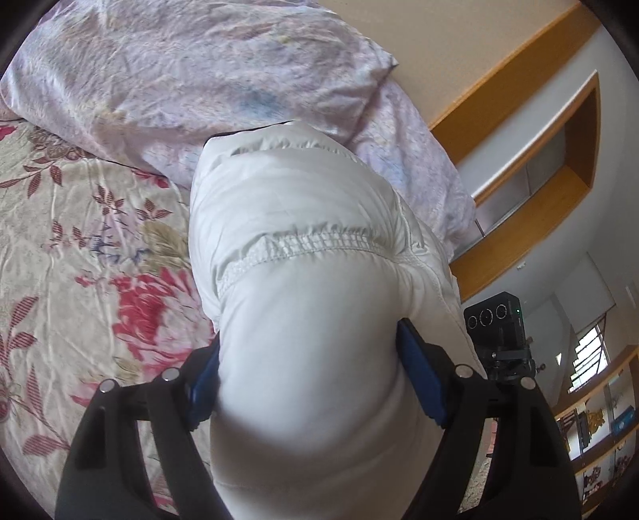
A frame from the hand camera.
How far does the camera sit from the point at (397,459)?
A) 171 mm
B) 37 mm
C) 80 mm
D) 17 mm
C
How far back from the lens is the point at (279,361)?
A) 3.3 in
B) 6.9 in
A
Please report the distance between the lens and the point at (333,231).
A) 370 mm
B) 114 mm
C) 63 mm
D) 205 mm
B
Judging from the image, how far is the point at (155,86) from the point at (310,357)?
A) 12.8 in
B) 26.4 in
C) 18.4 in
A
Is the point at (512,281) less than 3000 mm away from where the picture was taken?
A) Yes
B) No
A
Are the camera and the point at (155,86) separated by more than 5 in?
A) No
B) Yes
B
